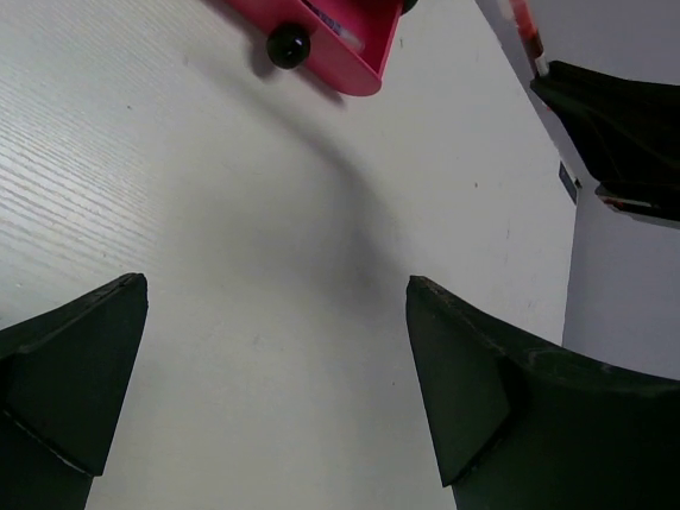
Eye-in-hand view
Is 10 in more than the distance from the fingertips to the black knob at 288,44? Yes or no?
yes
